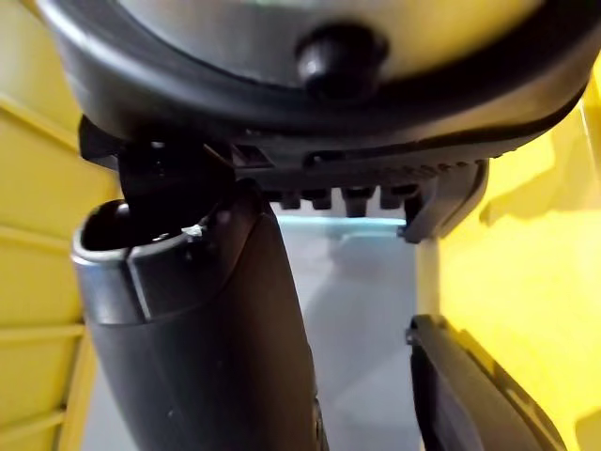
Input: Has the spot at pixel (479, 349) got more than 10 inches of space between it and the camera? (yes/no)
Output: No
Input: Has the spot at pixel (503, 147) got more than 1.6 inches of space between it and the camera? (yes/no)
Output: Yes
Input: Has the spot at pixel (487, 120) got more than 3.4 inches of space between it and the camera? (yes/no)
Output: No
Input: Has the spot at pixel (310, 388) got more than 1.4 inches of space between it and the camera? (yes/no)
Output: Yes
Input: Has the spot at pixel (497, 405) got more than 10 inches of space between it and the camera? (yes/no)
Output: No
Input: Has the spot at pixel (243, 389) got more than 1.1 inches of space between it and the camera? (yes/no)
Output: Yes
